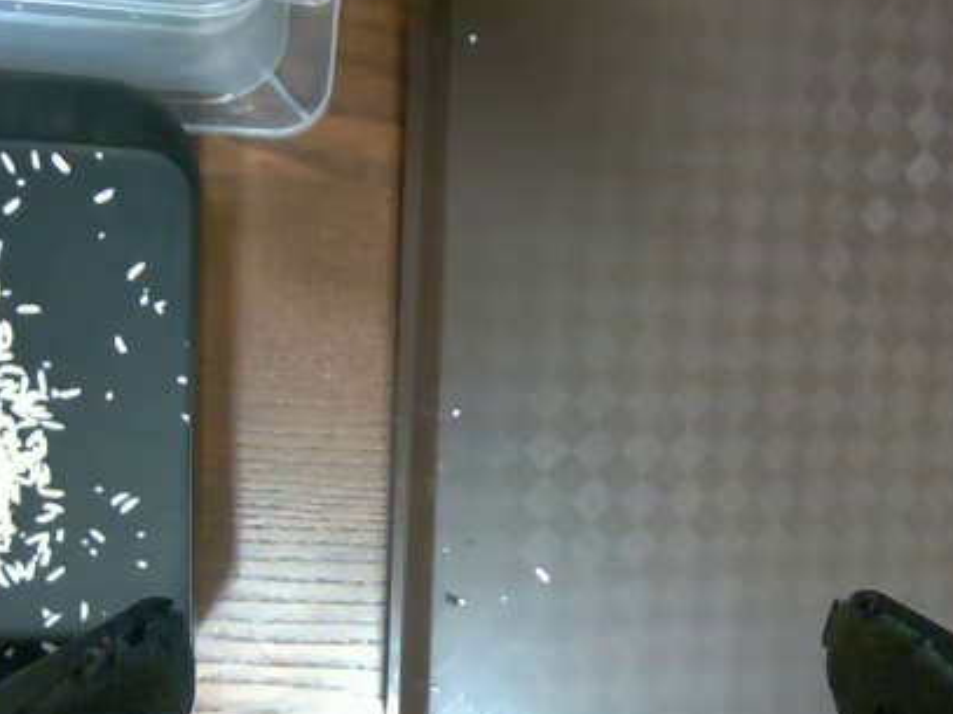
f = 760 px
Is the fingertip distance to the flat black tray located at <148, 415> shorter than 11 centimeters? no
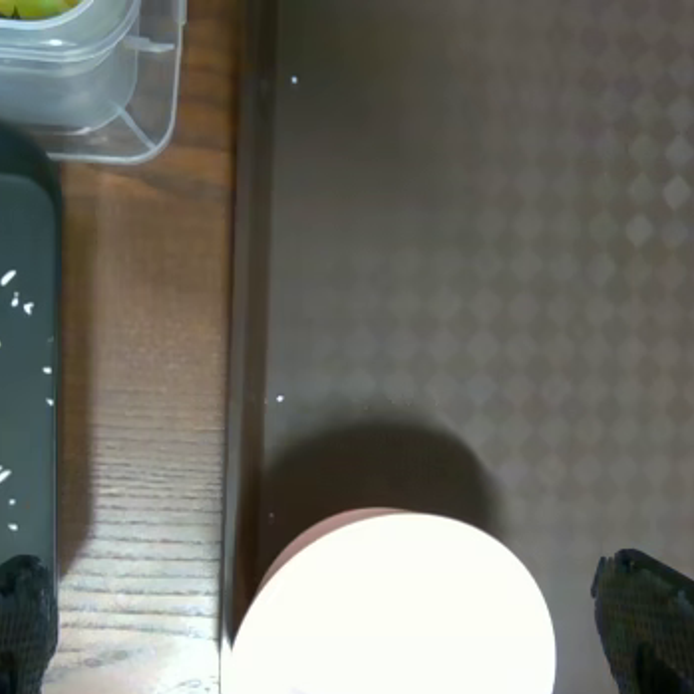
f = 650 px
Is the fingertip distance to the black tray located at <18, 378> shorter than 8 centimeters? no
